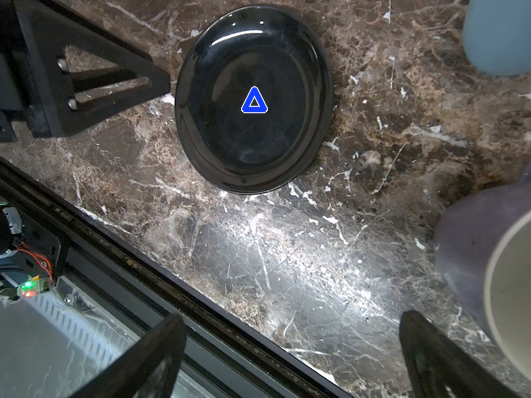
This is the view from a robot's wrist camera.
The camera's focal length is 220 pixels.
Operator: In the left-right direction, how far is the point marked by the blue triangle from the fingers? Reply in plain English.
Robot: Best guess: 33 mm left.
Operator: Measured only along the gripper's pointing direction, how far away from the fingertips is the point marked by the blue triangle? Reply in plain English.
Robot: Looks like 162 mm.
